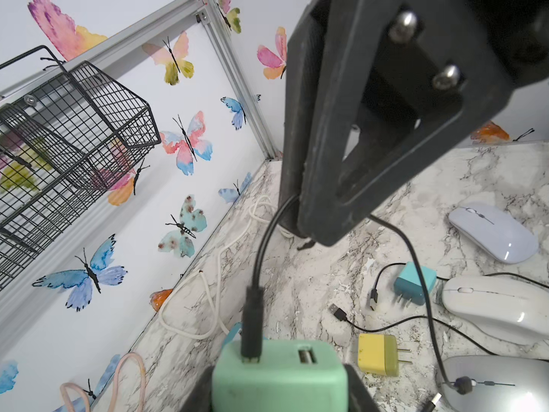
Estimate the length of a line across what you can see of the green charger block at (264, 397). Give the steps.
Physical size ≈ 3.9 cm
Edges: (211, 397), (348, 397)
Apparent size = 348 − 211 = 137 px
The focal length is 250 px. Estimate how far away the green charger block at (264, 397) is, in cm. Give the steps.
Depth = focal length × physical size / apparent size = 250 × 3.9 / 137 = 7.1 cm
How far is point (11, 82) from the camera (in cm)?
36.0
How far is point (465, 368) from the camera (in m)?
0.285
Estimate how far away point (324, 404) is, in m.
0.072
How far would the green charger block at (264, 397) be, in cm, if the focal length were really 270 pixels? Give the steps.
Depth = focal length × physical size / apparent size = 270 × 3.9 / 137 = 7.7 cm
